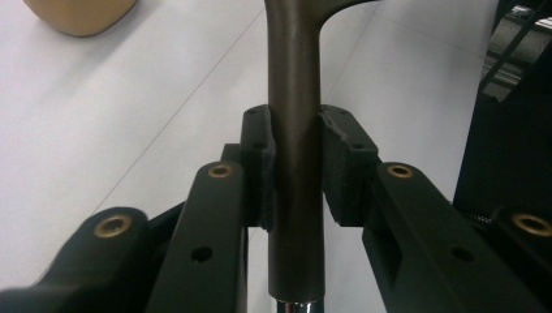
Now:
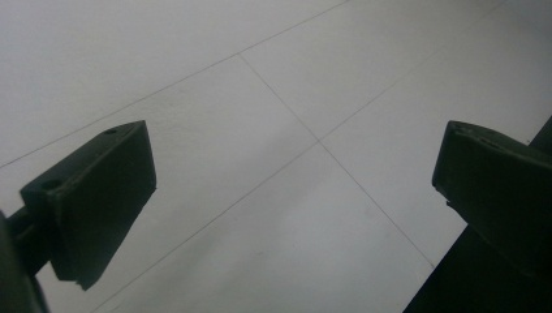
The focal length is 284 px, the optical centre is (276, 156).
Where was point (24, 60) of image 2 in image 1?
out of view
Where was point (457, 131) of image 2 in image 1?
on the gripper
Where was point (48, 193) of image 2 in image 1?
on the gripper
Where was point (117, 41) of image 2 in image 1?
out of view
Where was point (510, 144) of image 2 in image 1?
on the gripper
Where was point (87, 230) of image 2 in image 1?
on the gripper
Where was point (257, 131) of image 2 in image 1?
out of view
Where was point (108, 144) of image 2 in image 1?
on the gripper
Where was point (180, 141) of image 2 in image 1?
out of view
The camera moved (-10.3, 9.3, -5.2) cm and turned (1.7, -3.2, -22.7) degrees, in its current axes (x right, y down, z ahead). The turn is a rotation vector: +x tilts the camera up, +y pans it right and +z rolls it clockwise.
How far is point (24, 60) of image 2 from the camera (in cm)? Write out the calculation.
Match in image 1: out of view, so can't triangulate
Estimated depth ≈ 18.1 cm
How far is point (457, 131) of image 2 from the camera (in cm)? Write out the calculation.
Match in image 1: it moves with the camera, so can't triangulate
Estimated depth ≈ 7.4 cm
